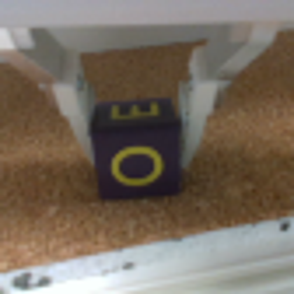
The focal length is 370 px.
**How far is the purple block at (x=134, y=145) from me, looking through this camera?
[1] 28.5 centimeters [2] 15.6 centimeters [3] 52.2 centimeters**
2

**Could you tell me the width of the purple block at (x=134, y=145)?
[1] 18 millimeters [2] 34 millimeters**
2

